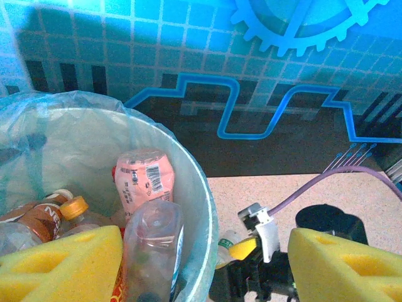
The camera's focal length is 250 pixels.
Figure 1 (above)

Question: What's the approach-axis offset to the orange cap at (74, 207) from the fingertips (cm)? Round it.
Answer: 16

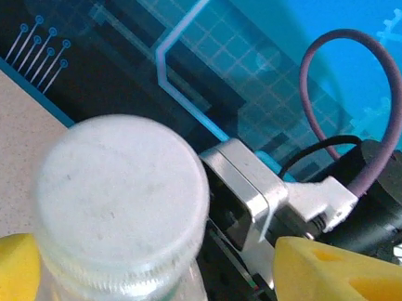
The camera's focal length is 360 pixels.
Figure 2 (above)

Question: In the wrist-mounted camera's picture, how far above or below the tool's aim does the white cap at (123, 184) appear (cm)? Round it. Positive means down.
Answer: -3

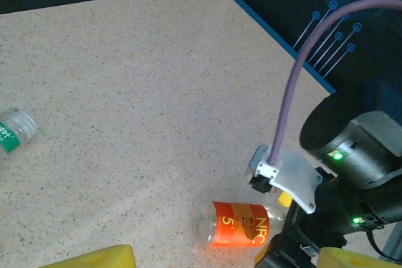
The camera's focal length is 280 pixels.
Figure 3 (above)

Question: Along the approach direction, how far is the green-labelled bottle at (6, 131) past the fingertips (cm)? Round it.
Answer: 22

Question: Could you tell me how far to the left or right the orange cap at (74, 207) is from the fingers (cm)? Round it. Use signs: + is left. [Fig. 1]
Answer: 16

